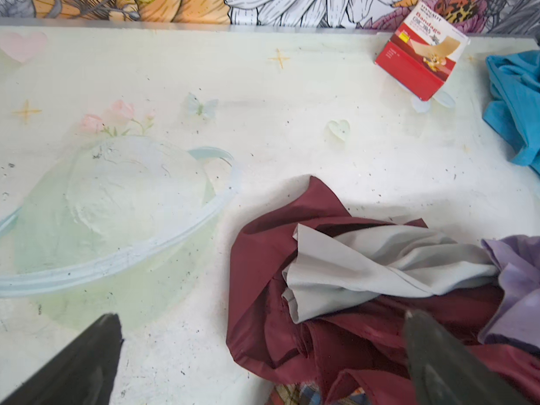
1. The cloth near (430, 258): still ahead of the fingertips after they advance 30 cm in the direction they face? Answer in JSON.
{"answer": false}
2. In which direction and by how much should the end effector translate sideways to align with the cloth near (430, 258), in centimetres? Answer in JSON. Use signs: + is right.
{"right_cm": 16.4}
